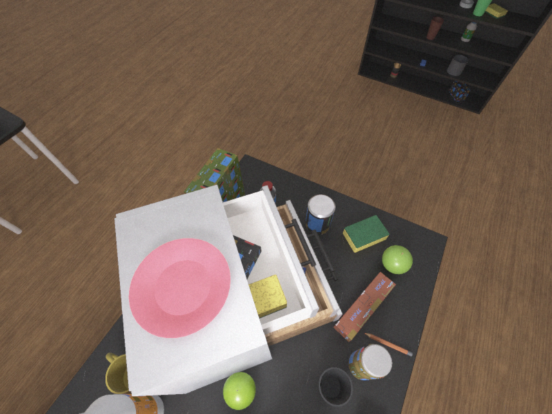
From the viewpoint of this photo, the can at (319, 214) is 79.3 centimetres away.
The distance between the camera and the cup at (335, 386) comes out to 67.9 centimetres.
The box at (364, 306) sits 73.8 centimetres from the camera.
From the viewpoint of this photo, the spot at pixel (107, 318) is 135.9 centimetres away.
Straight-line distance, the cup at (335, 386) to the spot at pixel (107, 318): 113.3 centimetres.
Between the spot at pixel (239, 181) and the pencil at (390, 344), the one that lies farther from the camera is the spot at pixel (239, 181).
